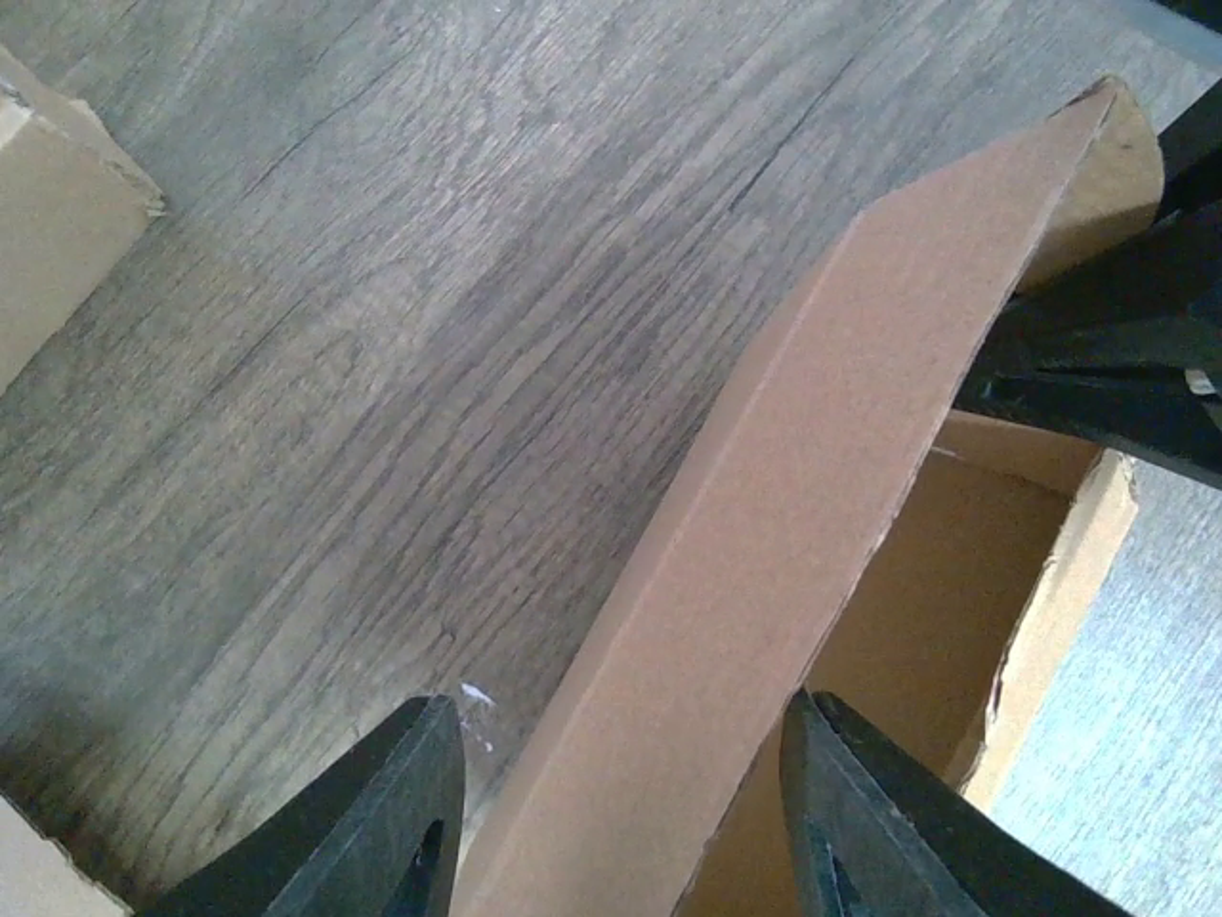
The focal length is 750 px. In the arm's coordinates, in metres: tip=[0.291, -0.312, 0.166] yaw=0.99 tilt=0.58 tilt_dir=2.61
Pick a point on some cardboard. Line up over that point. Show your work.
Cardboard: pixel (79, 201)
Where the gripper would land: (623, 737)
Error right in the picture ≈ -0.182 m
Error up in the picture ≈ 0.144 m
Picture right, in the arm's axes = (cos(yaw), sin(yaw)) = (cos(0.99), sin(0.99)) = (0.549, 0.836)
Picture up, in the arm's axes = (-sin(yaw), cos(yaw)) = (-0.836, 0.549)
Move = error right × picture right + error up × picture up = -0.182 × (0.549, 0.836) + 0.144 × (-0.836, 0.549) = (-0.220, -0.073) m
Goal = tip + move = (0.291, -0.312) + (-0.220, -0.073) = (0.071, -0.385) m
Length of the move = √((-0.220)² + (-0.073)²) = 0.232 m
Lined up to begin with (within 0.02 m)? 0.232 ≥ 0.02, so no
